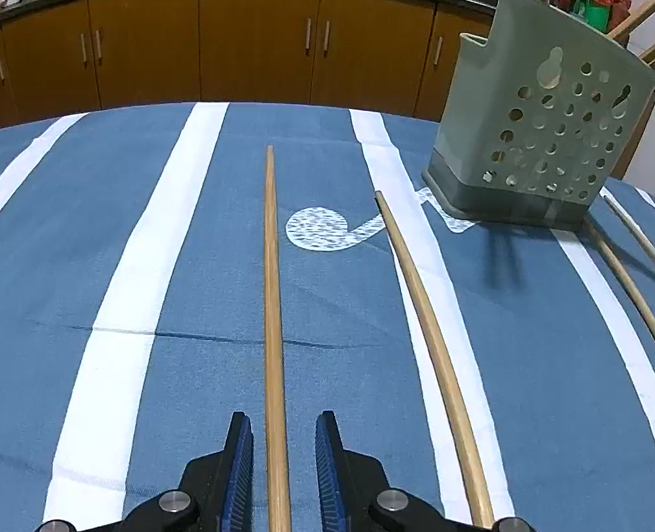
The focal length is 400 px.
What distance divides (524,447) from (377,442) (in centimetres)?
6.3

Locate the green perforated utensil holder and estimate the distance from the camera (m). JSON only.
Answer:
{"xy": [545, 137], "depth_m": 0.209}

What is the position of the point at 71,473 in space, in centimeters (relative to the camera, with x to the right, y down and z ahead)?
(-8.4, 6.6, 9.9)

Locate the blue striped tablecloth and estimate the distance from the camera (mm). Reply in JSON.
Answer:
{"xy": [26, 293], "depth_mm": 150}

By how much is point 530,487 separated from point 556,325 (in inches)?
3.74

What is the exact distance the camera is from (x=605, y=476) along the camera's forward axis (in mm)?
124

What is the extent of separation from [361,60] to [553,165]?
121.8cm

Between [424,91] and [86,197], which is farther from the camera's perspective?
[424,91]

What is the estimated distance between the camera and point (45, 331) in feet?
0.45

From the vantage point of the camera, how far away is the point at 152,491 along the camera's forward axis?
0.334ft

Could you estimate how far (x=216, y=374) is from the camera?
0.14 metres

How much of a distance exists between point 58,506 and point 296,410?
0.09 m

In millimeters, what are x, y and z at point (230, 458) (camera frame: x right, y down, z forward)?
(-22, 45, 85)

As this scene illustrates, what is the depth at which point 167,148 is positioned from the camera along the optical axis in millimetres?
259

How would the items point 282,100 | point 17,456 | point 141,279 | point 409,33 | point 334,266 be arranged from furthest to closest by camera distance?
point 282,100, point 409,33, point 334,266, point 141,279, point 17,456

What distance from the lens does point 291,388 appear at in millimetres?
139

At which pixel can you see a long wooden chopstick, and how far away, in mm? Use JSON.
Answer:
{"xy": [271, 293], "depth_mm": 172}

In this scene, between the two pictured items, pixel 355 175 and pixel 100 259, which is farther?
pixel 355 175

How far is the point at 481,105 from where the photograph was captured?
200mm

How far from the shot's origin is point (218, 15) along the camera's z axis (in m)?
1.09
